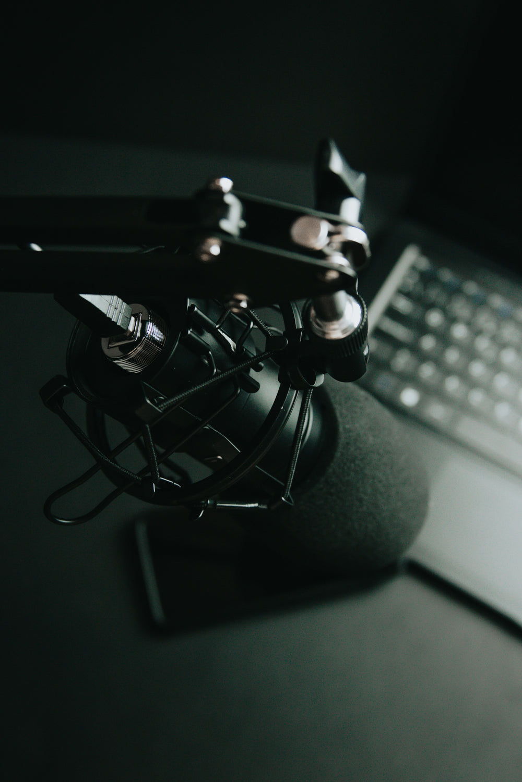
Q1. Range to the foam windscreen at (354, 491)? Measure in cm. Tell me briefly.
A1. Seen from the camera, the foam windscreen at (354, 491) lies at a depth of 27 centimetres.

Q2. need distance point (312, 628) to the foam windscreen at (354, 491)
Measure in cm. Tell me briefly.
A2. The 3D distance between point (312, 628) and the foam windscreen at (354, 491) comes to 14 centimetres.

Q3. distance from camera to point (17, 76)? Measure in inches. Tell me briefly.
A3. The camera sees point (17, 76) at a depth of 14 inches.

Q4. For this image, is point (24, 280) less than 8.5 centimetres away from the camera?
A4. No

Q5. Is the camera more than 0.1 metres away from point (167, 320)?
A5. Yes

